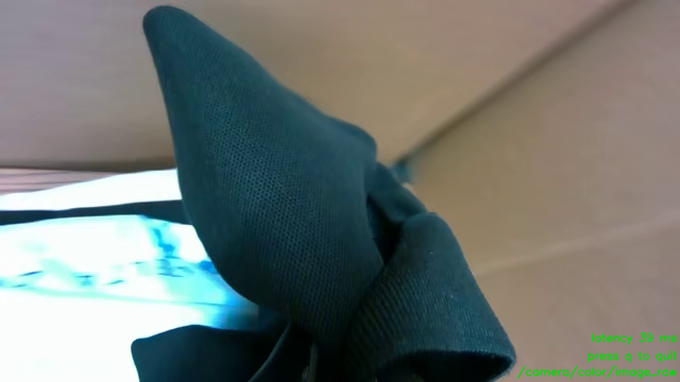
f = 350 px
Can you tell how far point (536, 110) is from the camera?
Approx. 420 mm
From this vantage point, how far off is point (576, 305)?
Approx. 382 mm
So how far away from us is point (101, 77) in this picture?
Approx. 267 mm
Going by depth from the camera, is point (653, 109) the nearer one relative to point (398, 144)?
Yes
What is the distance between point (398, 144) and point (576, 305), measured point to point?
Approx. 295 mm
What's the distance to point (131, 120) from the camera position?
Approx. 324 mm
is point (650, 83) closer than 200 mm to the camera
No
